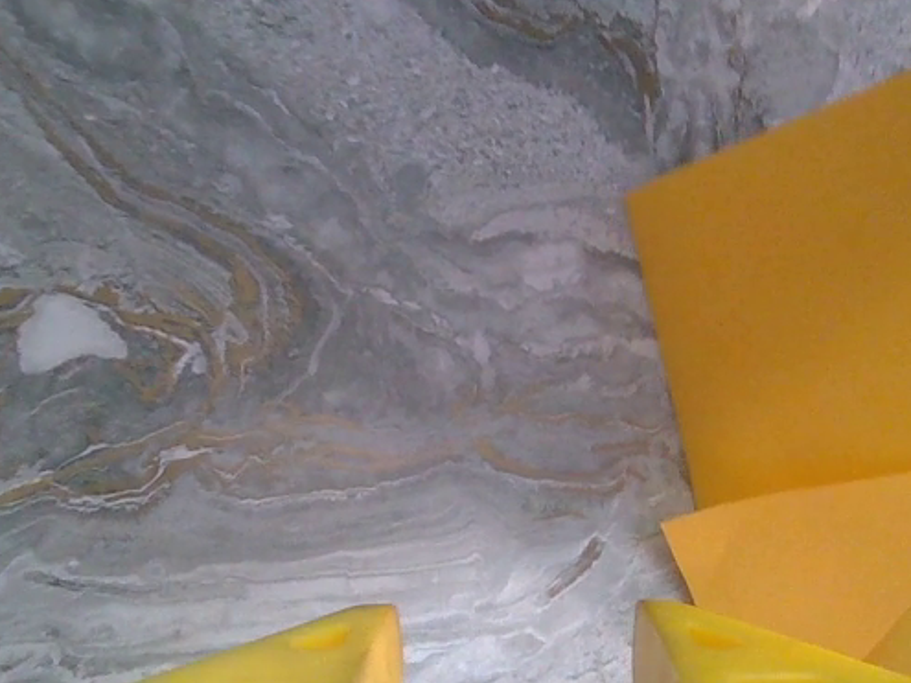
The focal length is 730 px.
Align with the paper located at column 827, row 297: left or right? In this image, the paper located at column 827, row 297 sits on the gripper's right.
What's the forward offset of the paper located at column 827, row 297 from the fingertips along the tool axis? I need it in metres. Projected onto the approach axis, the distance from the fingertips to the paper located at column 827, row 297 comes to 0.123 m.
